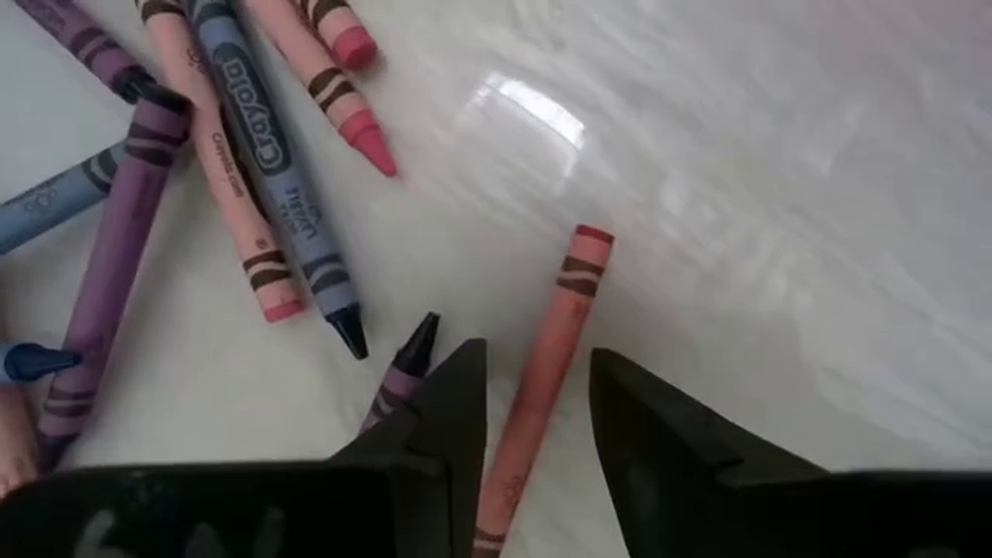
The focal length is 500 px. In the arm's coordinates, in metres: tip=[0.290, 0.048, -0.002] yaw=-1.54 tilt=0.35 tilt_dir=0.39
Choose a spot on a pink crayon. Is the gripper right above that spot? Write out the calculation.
Pink crayon: pixel (338, 99)
Where the gripper would land: (548, 365)
Gap right in the picture ≈ -0.037 m
Gap up in the picture ≈ 0.051 m
Picture right, in the arm's axes = (cos(yaw), sin(yaw)) = (cos(-1.54), sin(-1.54)) = (0.031, -1.000)
Picture up, in the arm's axes = (-sin(yaw), cos(yaw)) = (1.000, 0.031)
Move = gap right * picture right + gap up * picture up = -0.037 * (0.031, -1.000) + 0.051 * (1.000, 0.031) = (0.050, 0.039) m
Target = tip + move = (0.290, 0.048) + (0.050, 0.039) = (0.340, 0.087) m
Length of the move = sqrt(0.050^2 + 0.039^2) = 0.063 m
Lined up (within 0.02 m)? 0.063 >= 0.02, so no
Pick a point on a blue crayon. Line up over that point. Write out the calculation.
Blue crayon: pixel (250, 110)
Where the gripper would land: (548, 365)
Gap right in the picture ≈ -0.054 m
Gap up in the picture ≈ 0.050 m
Picture right, in the arm's axes = (cos(yaw), sin(yaw)) = (cos(-1.54), sin(-1.54)) = (0.031, -1.000)
Picture up, in the arm's axes = (-sin(yaw), cos(yaw)) = (1.000, 0.031)
Move = gap right * picture right + gap up * picture up = -0.054 * (0.031, -1.000) + 0.050 * (1.000, 0.031) = (0.048, 0.056) m
Target = tip + move = (0.290, 0.048) + (0.048, 0.056) = (0.338, 0.104) m
Length of the move = sqrt(0.048^2 + 0.056^2) = 0.074 m
Lined up to begin with (within 0.02 m)? 0.074 >= 0.02, so no
